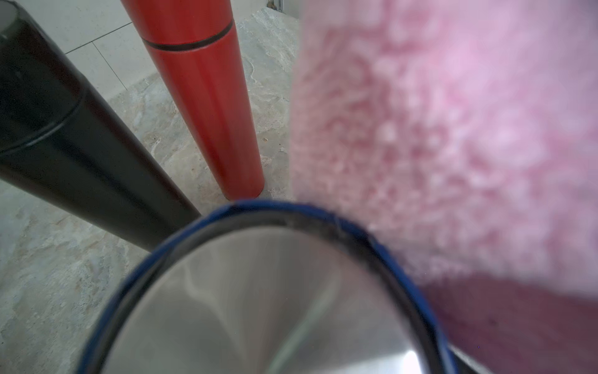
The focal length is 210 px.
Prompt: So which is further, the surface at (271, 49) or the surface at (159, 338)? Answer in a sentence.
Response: The surface at (271, 49) is the farther one.

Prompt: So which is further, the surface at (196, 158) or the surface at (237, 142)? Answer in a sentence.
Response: The surface at (196, 158) is the farther one.

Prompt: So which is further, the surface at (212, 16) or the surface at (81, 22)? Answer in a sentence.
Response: The surface at (81, 22) is the farther one.

